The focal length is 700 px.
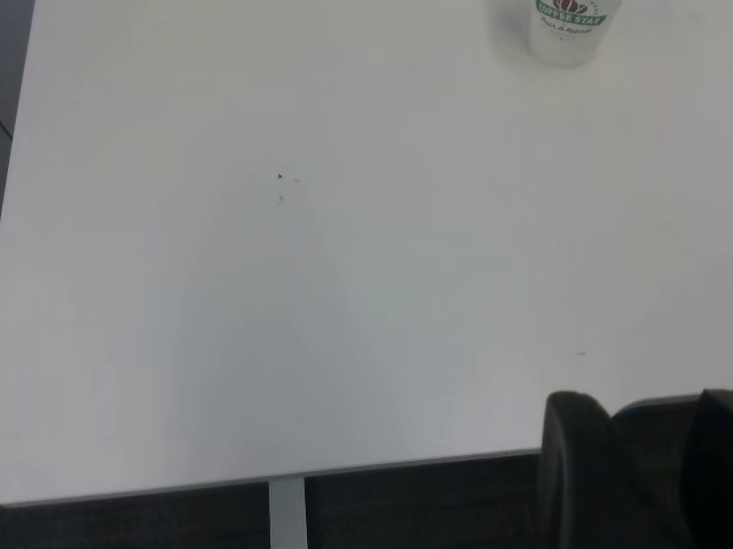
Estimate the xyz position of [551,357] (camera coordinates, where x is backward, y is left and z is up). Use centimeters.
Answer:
(-50.6, -12.7, -5.4)

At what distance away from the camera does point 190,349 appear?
20.18 inches

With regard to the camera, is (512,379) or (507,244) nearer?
(512,379)

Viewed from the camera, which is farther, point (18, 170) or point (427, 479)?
point (427, 479)

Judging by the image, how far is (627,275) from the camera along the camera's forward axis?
53.3 centimetres

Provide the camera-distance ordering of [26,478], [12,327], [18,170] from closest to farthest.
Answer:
[26,478] → [12,327] → [18,170]

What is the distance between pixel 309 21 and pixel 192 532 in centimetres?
98.8

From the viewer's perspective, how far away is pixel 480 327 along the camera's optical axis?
51.6cm

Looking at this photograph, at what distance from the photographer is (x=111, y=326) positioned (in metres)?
0.52

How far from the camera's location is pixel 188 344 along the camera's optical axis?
51.4 centimetres

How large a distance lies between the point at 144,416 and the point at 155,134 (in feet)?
0.80

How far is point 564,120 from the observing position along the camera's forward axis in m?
0.59

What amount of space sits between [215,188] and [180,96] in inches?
3.98

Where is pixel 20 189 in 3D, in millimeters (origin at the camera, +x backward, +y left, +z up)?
(-573, 286, 76)

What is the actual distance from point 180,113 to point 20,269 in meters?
0.18

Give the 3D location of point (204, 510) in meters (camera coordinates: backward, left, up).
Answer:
(-1.306, 0.314, -0.422)

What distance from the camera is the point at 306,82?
2.020 feet

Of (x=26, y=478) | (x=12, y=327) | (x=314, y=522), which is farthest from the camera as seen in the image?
(x=314, y=522)

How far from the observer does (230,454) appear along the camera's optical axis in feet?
1.57

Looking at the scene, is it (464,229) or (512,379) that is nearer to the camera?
(512,379)

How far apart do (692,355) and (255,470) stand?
0.32 m

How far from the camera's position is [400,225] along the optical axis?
0.55 meters

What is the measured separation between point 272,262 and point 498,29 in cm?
30.3
